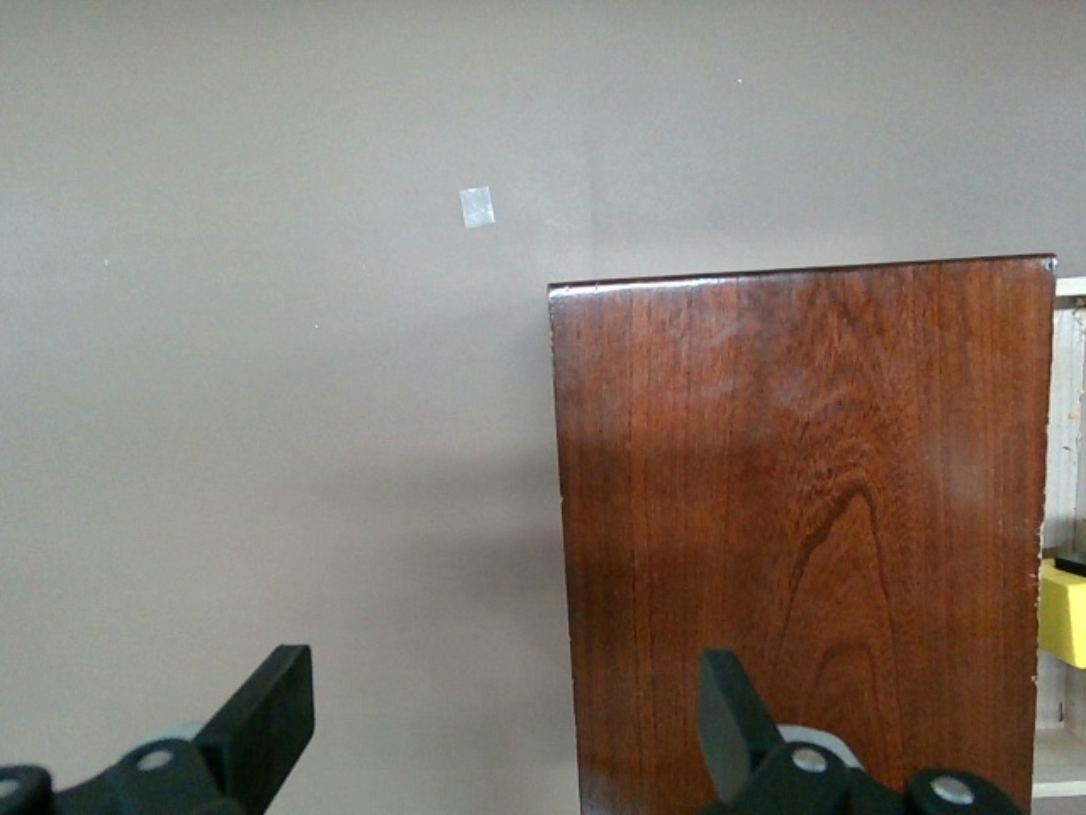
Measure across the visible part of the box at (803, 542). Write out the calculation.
Physical span ~ 25.0 cm
Endpoints: (566, 553), (1036, 532)
Apparent span = sqrt((1036 - 566)**2 + (553 - 532)**2) = 470 px
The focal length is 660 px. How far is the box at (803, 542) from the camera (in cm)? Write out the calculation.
Distance from the camera = focal length * physical span / apparent span = 660 * 25.0 / 470 = 35.1 cm
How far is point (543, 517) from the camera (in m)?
0.57
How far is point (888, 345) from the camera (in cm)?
33.5
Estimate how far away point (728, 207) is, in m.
0.53
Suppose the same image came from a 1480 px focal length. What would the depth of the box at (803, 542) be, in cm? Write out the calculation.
Distance from the camera = focal length * physical span / apparent span = 1480 * 25.0 / 470 = 78.7 cm
